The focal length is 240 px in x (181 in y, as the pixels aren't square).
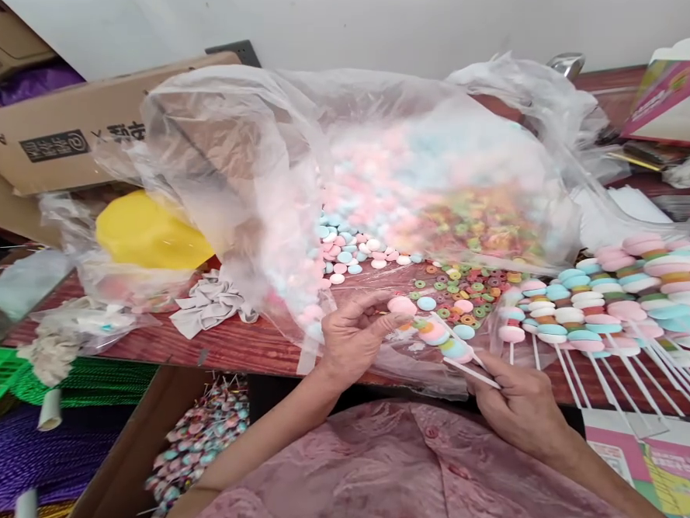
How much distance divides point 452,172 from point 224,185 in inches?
14.76

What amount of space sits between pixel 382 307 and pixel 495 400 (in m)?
0.150

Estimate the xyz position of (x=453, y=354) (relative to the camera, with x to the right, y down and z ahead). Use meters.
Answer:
(0.111, 0.129, 0.240)

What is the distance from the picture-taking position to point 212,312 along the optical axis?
41.5cm

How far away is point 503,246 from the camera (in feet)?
1.152

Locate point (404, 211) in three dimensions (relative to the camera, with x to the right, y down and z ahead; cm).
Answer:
(10.3, -10.8, 42.8)

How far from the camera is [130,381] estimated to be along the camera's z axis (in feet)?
2.485

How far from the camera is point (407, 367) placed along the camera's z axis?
0.286 meters

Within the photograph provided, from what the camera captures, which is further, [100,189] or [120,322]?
[100,189]

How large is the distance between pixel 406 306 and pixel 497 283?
0.184 m

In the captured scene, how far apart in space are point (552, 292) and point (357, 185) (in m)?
0.373

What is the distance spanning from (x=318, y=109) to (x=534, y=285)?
1.470 feet

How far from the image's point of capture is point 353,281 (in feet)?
1.376

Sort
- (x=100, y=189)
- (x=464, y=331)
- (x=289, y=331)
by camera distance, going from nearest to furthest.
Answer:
(x=464, y=331) < (x=289, y=331) < (x=100, y=189)

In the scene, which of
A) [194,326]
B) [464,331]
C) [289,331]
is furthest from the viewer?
[194,326]

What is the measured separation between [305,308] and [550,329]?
32.5 cm

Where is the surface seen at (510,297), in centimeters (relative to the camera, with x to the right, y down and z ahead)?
(22.9, 7.0, 32.9)

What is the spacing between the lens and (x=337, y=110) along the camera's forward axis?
380 millimetres

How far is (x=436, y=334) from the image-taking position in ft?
0.804

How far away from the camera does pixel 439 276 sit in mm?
396

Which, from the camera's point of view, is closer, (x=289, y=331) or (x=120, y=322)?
(x=289, y=331)

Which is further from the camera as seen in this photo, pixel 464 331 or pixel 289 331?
pixel 289 331

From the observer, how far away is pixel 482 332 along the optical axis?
0.322 m
